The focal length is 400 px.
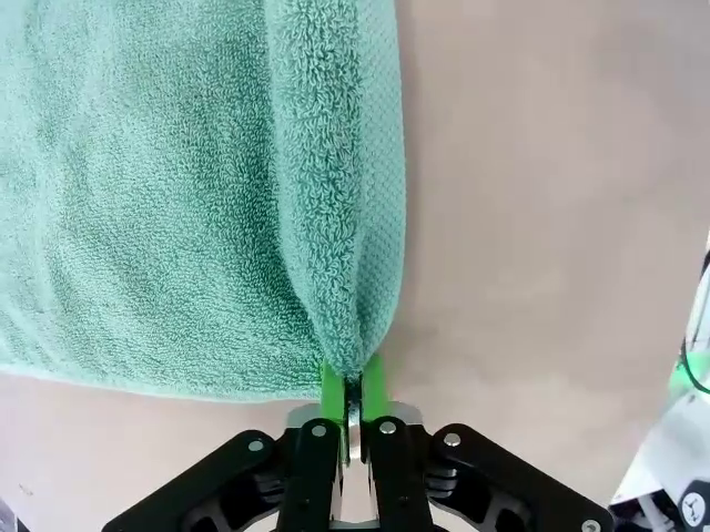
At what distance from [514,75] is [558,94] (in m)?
0.02

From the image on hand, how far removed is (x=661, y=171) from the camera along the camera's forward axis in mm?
123

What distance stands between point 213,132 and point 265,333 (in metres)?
0.08

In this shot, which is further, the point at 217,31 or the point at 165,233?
the point at 165,233

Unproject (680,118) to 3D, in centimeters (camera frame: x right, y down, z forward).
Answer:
(13.2, -6.3, 11.4)

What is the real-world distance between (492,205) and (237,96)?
9.5cm

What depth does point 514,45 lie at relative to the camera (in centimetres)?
11.3

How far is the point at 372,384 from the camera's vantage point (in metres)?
0.13

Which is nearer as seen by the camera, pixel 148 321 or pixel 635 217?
pixel 635 217

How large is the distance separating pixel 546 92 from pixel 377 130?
2.45 inches

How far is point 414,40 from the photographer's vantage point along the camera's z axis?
4.55 inches

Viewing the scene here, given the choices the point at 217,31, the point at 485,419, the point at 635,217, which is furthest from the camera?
the point at 485,419

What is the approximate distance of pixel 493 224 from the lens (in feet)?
0.45

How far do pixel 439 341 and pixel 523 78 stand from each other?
0.344 ft

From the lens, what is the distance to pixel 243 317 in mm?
149

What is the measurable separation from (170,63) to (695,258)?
0.23 m

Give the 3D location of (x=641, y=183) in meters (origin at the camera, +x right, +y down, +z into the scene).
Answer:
(0.113, -0.036, 0.127)

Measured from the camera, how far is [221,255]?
140 millimetres

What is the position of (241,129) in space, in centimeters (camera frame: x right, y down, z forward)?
(-3.7, -4.8, 12.4)

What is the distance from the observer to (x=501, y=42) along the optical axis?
0.11m

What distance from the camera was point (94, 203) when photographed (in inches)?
5.28

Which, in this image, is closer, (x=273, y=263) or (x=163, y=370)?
(x=273, y=263)

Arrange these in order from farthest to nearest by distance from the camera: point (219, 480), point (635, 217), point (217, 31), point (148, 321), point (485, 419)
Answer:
point (485, 419)
point (148, 321)
point (635, 217)
point (217, 31)
point (219, 480)
